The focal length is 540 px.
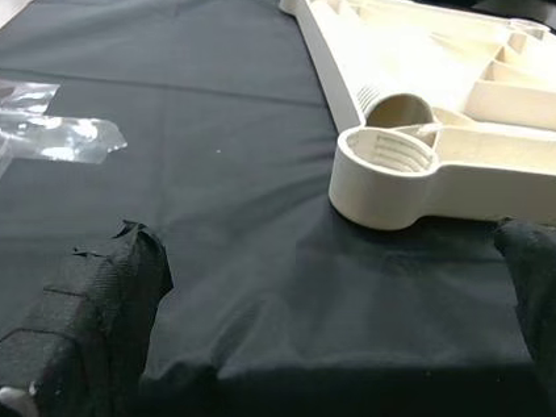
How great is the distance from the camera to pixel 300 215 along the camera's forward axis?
28.7 centimetres

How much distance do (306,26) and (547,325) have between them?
1.762ft

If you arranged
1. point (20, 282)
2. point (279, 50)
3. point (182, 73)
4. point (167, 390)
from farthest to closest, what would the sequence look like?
point (279, 50), point (182, 73), point (20, 282), point (167, 390)

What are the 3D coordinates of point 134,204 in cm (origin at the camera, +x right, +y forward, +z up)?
(-7.2, 27.5, 0.2)

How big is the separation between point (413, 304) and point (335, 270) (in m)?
0.04

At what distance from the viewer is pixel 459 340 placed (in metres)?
0.22

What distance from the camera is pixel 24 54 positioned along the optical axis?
1.426ft

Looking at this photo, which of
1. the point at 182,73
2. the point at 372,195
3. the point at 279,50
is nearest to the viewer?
the point at 372,195

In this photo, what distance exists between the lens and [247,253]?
0.25 metres

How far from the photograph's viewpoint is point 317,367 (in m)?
0.20

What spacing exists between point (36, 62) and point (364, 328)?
0.34 m

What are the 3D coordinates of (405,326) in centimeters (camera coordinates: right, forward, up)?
(5.3, 22.3, -4.9)

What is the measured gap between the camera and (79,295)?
7.4cm

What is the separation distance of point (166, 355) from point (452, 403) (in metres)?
0.11

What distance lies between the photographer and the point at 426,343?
216 millimetres

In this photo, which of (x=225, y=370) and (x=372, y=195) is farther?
(x=372, y=195)

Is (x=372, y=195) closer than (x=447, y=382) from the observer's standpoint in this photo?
No

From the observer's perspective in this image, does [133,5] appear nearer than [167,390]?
No

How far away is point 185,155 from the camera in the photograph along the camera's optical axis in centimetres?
32.7

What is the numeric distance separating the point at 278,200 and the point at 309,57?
0.29 meters

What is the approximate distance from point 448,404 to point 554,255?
139 millimetres

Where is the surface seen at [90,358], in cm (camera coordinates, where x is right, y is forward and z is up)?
(-2.4, 7.2, -1.9)

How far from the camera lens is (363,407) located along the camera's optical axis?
7.91 inches
